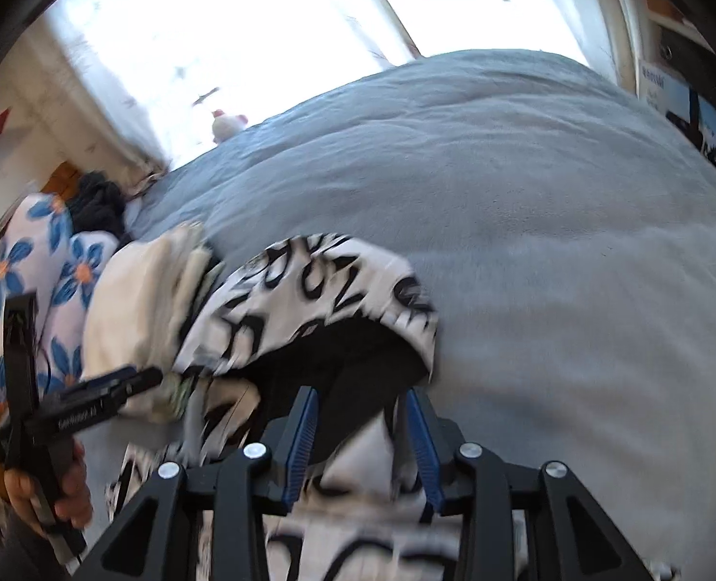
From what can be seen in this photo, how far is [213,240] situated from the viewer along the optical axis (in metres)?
0.47

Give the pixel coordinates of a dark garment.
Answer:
(95, 198)

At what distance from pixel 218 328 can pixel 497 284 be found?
268 mm

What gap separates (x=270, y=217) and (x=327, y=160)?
13.5cm

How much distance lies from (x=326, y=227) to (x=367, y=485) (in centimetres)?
28.5

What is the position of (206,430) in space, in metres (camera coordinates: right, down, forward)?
(-0.155, 0.138, 0.246)

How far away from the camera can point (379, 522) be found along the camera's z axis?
161mm

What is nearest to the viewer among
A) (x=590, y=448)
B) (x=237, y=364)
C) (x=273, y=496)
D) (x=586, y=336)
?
(x=273, y=496)

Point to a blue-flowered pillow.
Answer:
(47, 275)

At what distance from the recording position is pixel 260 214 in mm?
438

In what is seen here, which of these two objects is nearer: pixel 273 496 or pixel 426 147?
pixel 273 496

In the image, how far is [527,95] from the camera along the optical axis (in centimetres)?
38.1

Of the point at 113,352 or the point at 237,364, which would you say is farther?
the point at 113,352

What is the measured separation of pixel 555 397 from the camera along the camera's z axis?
6.77 inches

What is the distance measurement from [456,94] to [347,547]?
0.67 meters

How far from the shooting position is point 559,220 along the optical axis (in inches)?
9.75

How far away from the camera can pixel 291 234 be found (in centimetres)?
37.8

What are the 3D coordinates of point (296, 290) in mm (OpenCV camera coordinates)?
(-59, 0, 280)

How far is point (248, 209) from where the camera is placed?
0.47m
